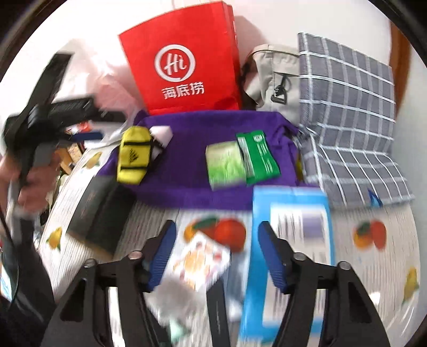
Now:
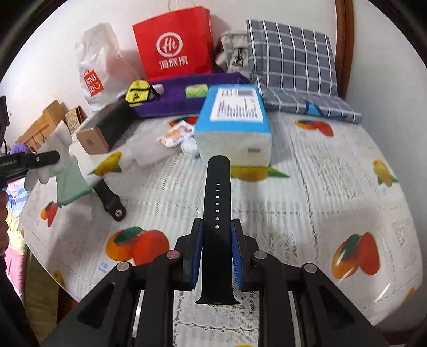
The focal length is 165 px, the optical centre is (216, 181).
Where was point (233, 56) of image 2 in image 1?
[271, 84]
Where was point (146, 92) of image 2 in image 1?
[147, 148]
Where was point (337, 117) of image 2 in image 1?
[392, 204]
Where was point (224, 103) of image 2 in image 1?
hidden
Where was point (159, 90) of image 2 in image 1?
[165, 136]
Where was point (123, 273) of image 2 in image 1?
on the gripper
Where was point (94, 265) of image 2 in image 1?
out of view
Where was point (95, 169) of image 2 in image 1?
hidden
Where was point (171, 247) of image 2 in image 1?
out of view
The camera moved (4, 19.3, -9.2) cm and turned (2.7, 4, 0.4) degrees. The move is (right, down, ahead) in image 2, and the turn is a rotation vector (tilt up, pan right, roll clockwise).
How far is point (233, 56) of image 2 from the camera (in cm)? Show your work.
Same point in image 1: (271, 84)
Lens distortion: too large to triangulate
Depth ≈ 39.0 cm
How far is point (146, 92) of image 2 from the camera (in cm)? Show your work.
Same point in image 1: (147, 148)
Lens distortion: too large to triangulate
Depth ≈ 36.5 cm
